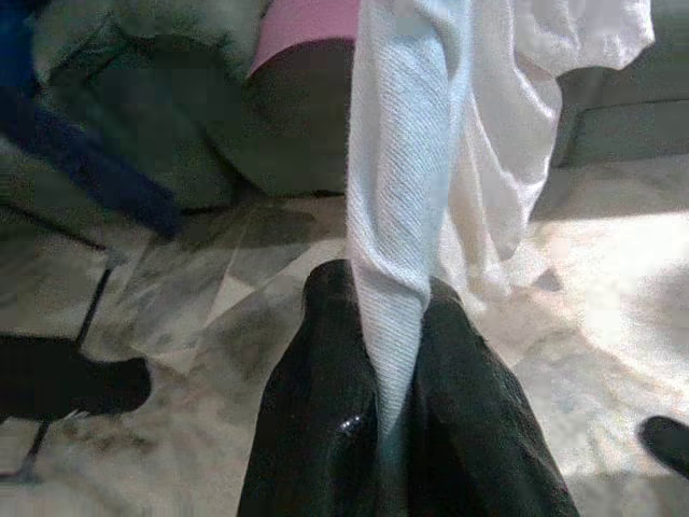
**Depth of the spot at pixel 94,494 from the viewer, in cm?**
~82.5cm

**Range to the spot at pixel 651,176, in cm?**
~86.1cm

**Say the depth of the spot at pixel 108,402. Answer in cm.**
~73.1cm

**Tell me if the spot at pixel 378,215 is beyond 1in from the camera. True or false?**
true

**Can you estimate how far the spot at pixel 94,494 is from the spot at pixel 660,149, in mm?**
~1262mm

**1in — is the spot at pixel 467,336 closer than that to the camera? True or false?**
false

